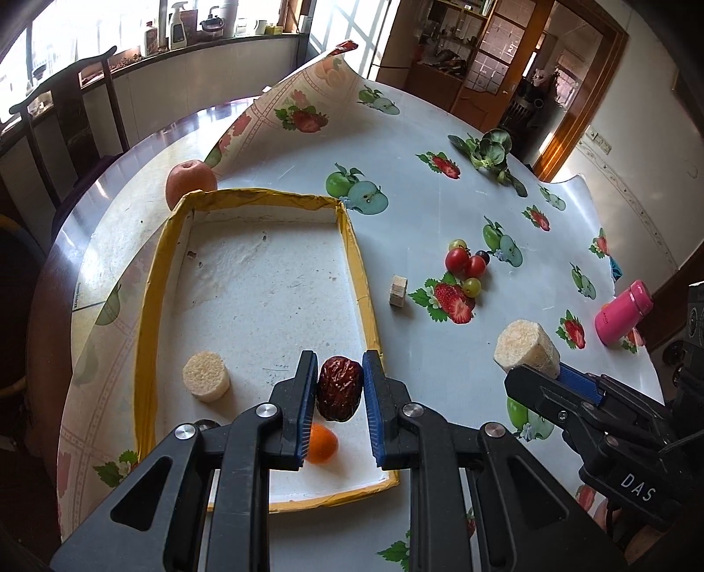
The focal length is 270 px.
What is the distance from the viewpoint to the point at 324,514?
16.1cm

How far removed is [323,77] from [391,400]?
0.544 meters

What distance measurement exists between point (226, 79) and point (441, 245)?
4.654ft

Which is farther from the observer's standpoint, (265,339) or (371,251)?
(371,251)

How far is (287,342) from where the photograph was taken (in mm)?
238

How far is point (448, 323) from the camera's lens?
0.289 m

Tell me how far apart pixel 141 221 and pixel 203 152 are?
0.202 meters

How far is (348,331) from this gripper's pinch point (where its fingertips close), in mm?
124

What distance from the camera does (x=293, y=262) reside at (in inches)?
11.28

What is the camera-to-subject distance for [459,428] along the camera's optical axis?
0.231ft

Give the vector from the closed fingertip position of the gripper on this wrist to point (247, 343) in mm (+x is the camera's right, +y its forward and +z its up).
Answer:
(-81, 99, -14)

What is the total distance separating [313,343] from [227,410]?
0.098 meters

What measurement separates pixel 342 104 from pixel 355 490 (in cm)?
56.4

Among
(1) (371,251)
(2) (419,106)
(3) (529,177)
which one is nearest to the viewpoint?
(1) (371,251)

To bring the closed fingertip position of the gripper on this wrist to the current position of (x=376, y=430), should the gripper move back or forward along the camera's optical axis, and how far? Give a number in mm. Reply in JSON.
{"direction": "back", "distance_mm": 56}

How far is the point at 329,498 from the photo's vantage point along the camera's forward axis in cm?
14.8

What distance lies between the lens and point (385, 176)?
0.383 metres

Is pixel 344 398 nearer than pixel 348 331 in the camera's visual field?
Yes

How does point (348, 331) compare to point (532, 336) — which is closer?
point (532, 336)

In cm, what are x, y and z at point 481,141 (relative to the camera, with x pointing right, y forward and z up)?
(30.6, 46.1, 31.6)

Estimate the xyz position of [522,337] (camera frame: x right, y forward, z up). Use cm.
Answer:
(10.2, 12.5, -2.7)

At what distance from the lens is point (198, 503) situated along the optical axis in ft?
0.161

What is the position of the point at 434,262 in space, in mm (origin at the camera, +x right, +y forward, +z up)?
(124, 335, 34)

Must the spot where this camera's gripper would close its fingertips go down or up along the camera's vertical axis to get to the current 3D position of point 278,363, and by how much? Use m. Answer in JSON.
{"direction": "down", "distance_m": 0.030}

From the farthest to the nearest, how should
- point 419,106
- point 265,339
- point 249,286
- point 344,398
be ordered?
1. point 419,106
2. point 249,286
3. point 265,339
4. point 344,398

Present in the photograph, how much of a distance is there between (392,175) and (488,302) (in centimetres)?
23.4

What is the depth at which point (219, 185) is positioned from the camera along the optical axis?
330mm
